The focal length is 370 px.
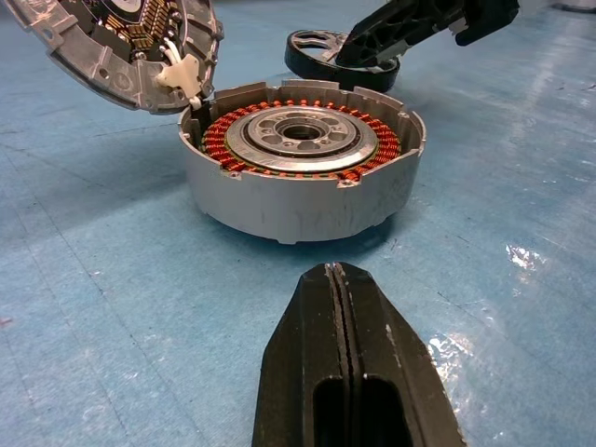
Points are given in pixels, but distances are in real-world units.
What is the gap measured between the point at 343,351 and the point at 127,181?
141 mm

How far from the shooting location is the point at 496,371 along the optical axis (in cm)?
10.8

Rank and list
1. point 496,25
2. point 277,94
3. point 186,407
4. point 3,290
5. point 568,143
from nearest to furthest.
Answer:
point 186,407, point 3,290, point 277,94, point 496,25, point 568,143

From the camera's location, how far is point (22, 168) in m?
0.170

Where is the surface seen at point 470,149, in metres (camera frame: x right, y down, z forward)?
(0.105, -0.048, 0.219)

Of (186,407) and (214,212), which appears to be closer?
(186,407)

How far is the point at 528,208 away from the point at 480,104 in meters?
0.133

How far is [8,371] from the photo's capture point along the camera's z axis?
9.7 cm

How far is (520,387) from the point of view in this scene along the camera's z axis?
0.104 m

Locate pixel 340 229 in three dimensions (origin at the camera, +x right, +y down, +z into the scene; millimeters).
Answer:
(15, 0, 127)

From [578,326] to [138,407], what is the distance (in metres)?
0.141

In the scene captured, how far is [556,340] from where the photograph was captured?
0.386 ft

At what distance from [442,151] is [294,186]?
13.7 cm

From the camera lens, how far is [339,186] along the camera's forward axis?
0.116 meters

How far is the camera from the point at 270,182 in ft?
0.372

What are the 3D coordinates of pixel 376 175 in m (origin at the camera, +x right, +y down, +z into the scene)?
(0.026, -0.018, 0.120)

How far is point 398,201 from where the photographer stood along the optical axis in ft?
0.453

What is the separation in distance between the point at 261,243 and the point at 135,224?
5.1cm

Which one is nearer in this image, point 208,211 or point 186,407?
point 186,407

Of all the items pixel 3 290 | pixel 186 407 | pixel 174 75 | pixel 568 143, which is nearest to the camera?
pixel 186 407

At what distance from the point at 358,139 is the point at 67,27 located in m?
0.107

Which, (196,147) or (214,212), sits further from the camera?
(196,147)

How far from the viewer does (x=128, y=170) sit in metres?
0.174
